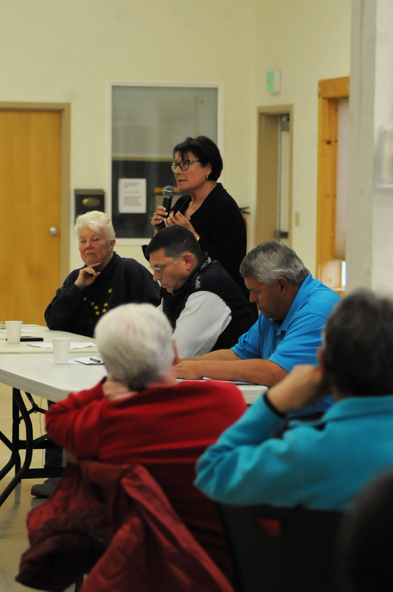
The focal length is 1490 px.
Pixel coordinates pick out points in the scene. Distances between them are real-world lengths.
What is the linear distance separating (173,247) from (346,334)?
3460mm

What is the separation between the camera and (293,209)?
41.3ft

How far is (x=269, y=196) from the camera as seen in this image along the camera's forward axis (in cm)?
1353

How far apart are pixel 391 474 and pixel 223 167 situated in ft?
40.9

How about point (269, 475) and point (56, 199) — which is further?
point (56, 199)

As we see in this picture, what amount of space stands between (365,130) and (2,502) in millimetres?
2307

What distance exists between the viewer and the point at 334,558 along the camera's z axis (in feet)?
7.02

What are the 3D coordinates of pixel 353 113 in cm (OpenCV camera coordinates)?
(59, -68, 557)

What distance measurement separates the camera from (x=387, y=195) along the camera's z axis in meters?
5.49

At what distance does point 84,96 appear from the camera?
43.5 feet

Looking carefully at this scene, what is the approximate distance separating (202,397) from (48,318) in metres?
4.82

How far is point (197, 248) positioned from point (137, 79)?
7.65 meters

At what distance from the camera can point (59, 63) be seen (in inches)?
518

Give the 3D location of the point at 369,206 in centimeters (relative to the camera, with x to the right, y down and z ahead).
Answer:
(64, -33, 548)

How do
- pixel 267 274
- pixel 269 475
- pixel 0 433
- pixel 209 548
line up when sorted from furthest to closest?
1. pixel 0 433
2. pixel 267 274
3. pixel 209 548
4. pixel 269 475

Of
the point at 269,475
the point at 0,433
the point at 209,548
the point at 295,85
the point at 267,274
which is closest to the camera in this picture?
the point at 269,475

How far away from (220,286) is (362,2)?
118 centimetres

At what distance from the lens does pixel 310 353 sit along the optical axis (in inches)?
187

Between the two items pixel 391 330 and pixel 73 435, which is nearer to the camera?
pixel 391 330

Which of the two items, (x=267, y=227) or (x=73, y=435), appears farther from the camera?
(x=267, y=227)

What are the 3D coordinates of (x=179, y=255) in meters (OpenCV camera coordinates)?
(-0.07, -0.16, 5.79)

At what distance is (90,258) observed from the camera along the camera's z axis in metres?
7.57

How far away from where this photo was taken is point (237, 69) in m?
13.6
